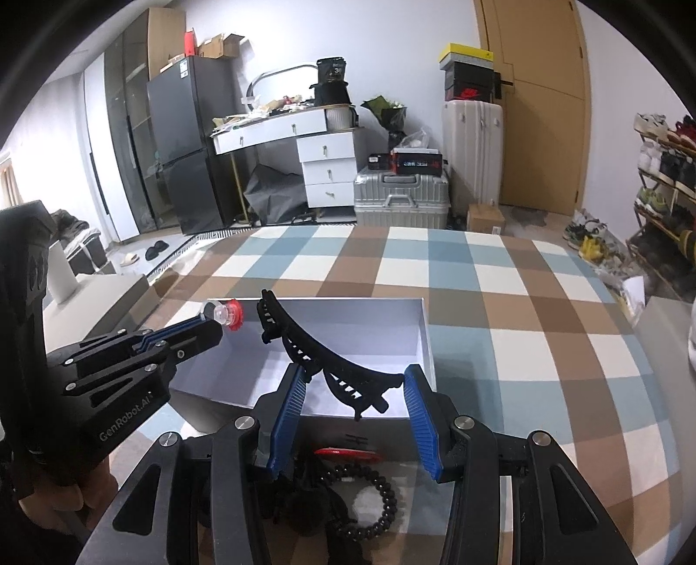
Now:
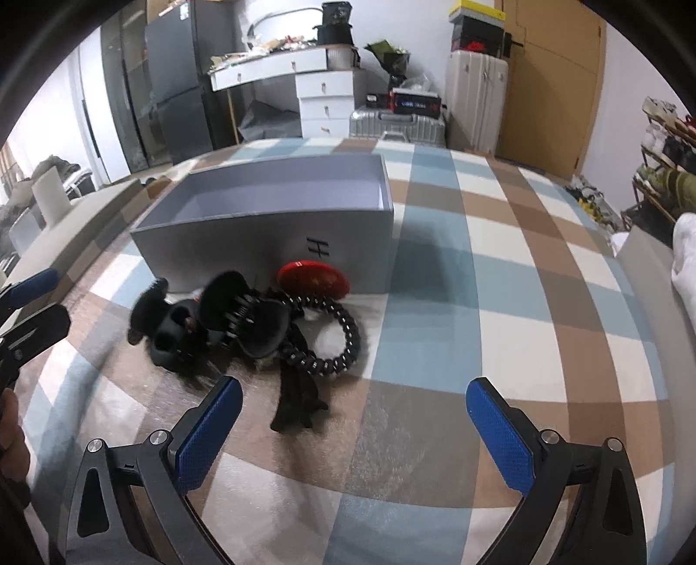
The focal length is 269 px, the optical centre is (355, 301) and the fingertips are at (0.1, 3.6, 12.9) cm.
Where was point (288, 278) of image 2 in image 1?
[327, 458]
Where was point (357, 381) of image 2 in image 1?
[395, 536]
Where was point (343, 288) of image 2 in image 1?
[378, 460]
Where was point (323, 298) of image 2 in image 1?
[360, 467]
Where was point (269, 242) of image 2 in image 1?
[306, 428]
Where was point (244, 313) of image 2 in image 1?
[290, 504]
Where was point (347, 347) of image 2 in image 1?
[385, 510]
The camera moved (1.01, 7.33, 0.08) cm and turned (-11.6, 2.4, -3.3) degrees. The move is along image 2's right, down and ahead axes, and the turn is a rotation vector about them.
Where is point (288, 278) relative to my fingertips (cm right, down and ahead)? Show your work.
Same point in image 1: (327, 458)
Lens distortion: too large to triangulate
Depth ≈ 15.1 cm
Right of the camera ≈ -3.9 cm
Down from the camera ≈ -1.4 cm
From the fingertips = (right, down, depth) − fingertips = (-3.9, -1.4, 15.1) − (0.1, 3.6, 12.9) = (-4.0, -5.0, 2.2) cm
Between the fingers? no
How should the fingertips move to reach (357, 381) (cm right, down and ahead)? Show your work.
Same point in image 1: (395, 536)
Lens distortion: too large to triangulate
Depth ≈ 14.0 cm
Right of the camera = (x − centre x) × depth / focal length = (357 − 355) × 14.0 / 269 = 0.1 cm
Down from the camera = (y − centre y) × depth / focal length = (381 − 301) × 14.0 / 269 = 4.2 cm
From the fingertips = (right, down, depth) − fingertips = (0.1, 4.2, 14.0) − (0.1, 3.6, 12.9) = (0.0, 0.6, 1.1) cm
Between the fingers? maybe
